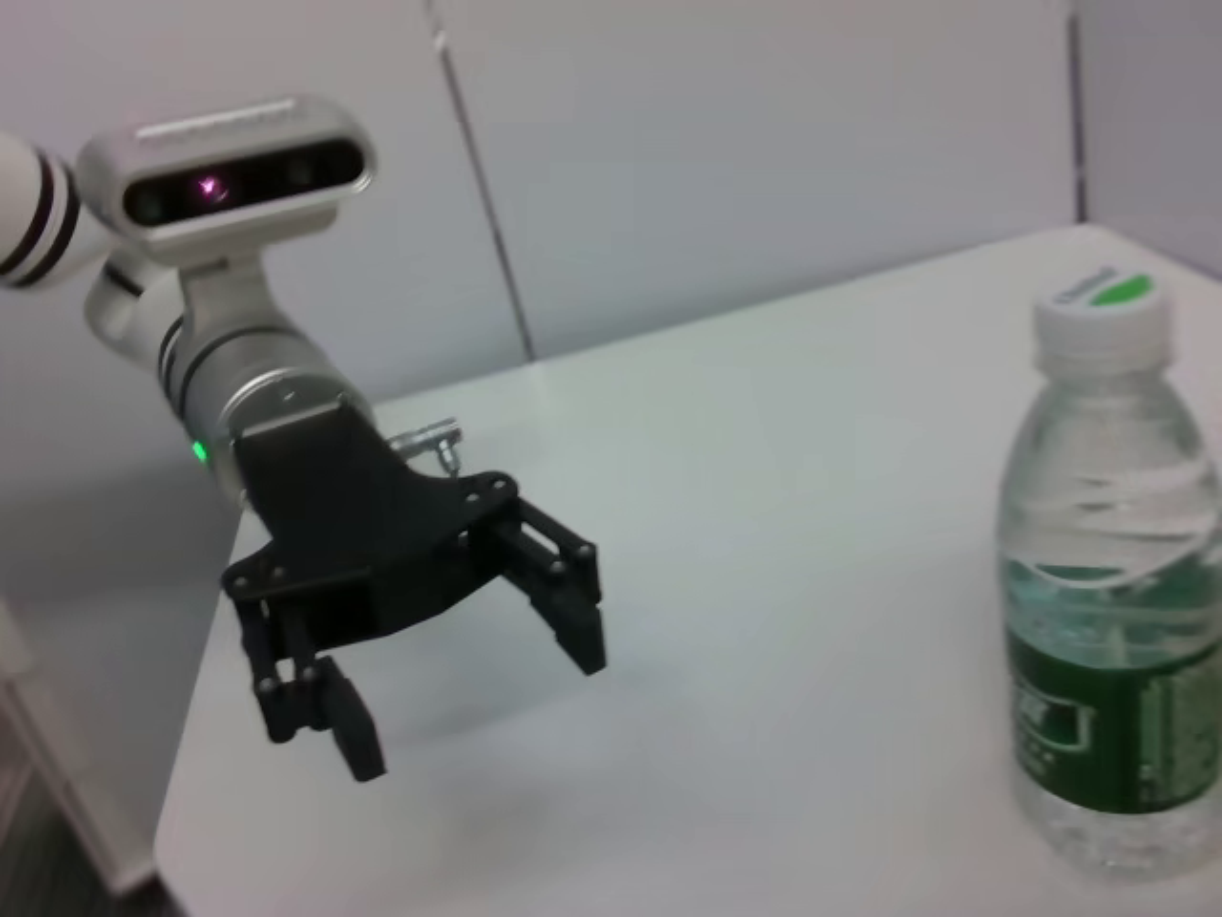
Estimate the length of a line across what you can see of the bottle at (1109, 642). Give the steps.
True span ≈ 18.2 cm
Edge pixels: (1109, 262), (1109, 879)
Apparent span = 879 - 262 = 617 px
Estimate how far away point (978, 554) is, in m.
0.500
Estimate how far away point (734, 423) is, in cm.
65.8
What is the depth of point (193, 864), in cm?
43.2
